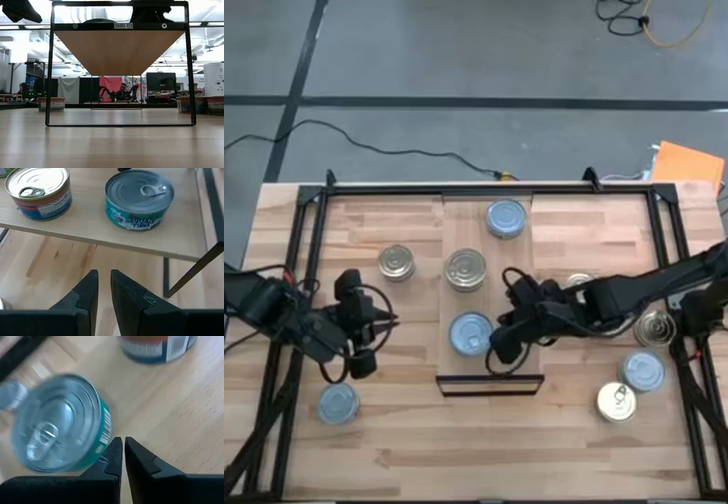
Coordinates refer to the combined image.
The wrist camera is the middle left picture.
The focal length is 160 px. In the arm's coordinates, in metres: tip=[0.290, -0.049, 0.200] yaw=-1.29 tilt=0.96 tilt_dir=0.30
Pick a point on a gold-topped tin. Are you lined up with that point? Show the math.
Gold-topped tin: at (37, 189)
Where the gripper would land if lowered vertically: (98, 327)
Gap right in the image: about -0.077 m
Gap up in the image: about 0.129 m
Image right, in the arm's axes = (cos(yaw), sin(yaw)) = (cos(-1.29), sin(-1.29)) = (0.277, -0.961)
Image up, in the arm's axes = (-sin(yaw), cos(yaw)) = (0.961, 0.277)
Move = gap right * image right + gap up * image up = -0.077 * (0.277, -0.961) + 0.129 * (0.961, 0.277) = (0.103, 0.110) m
New position = tip + move = (0.290, -0.049) + (0.103, 0.110) = (0.393, 0.061) m
Distance to move = sqrt(0.103^2 + 0.110^2) = 0.151 m
Lined up (within 0.02 m)? 0.151 >= 0.02, so no
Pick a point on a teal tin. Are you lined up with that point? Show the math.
Teal tin: at (139, 192)
Where the gripper would land if lowered vertically: (98, 327)
Gap right in the image: about 0.051 m
Gap up in the image: about 0.127 m
Image right, in the arm's axes = (cos(yaw), sin(yaw)) = (cos(-1.29), sin(-1.29)) = (0.277, -0.961)
Image up, in the arm's axes = (-sin(yaw), cos(yaw)) = (0.961, 0.277)
Move = gap right * image right + gap up * image up = 0.051 * (0.277, -0.961) + 0.127 * (0.961, 0.277) = (0.136, -0.014) m
New position = tip + move = (0.290, -0.049) + (0.136, -0.014) = (0.426, -0.063) m
Distance to move = sqrt(0.136^2 + (-0.014)^2) = 0.137 m
Lined up (within 0.02 m)? 0.137 >= 0.02, so no
